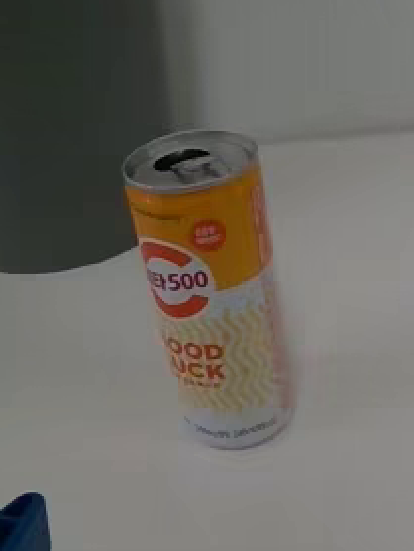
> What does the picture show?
An opened orange and white drink can stands on a white surface, with a large dark gray object behind it and a bit of something blue at the lower left.
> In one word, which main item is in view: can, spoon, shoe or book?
Can
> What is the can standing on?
The can is standing on a white surface.
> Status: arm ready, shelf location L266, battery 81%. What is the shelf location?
The shelf location is L266.
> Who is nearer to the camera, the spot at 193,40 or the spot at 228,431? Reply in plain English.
Should be the spot at 228,431.
